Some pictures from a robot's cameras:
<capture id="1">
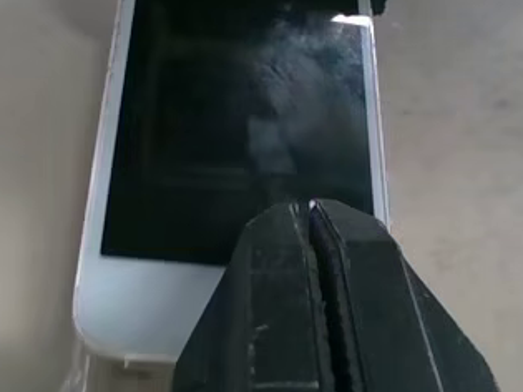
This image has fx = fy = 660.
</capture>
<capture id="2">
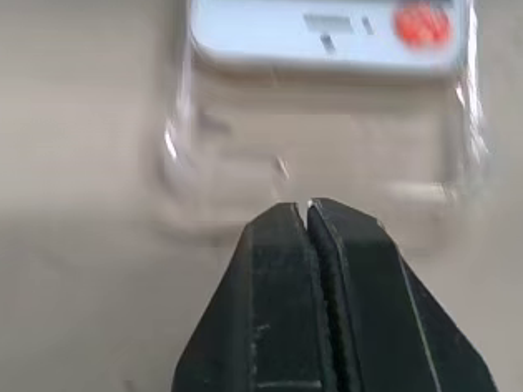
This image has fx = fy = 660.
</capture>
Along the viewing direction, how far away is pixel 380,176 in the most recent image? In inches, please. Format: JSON {"estimate_in": 4.7}
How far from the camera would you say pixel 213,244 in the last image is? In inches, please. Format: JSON {"estimate_in": 4.5}
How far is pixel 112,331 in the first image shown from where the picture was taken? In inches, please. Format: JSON {"estimate_in": 4.1}
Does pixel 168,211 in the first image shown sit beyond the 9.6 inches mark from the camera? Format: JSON {"estimate": false}
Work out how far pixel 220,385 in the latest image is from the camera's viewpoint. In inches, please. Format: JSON {"estimate_in": 2.4}
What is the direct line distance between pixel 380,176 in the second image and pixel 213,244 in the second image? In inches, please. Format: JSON {"estimate_in": 1.3}
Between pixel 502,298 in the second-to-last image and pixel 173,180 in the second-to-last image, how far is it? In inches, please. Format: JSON {"estimate_in": 2.7}
